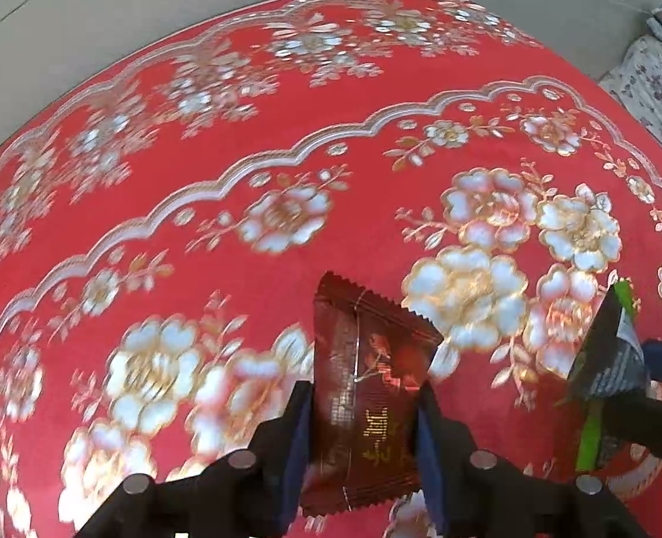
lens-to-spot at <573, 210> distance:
7.1 inches
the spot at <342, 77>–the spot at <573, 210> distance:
7.6 inches
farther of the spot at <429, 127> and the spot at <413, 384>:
the spot at <429, 127>
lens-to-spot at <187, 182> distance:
8.3 inches
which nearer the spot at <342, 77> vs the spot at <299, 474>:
the spot at <299, 474>
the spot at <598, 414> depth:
3.7 inches
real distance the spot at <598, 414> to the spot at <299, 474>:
4.2 inches
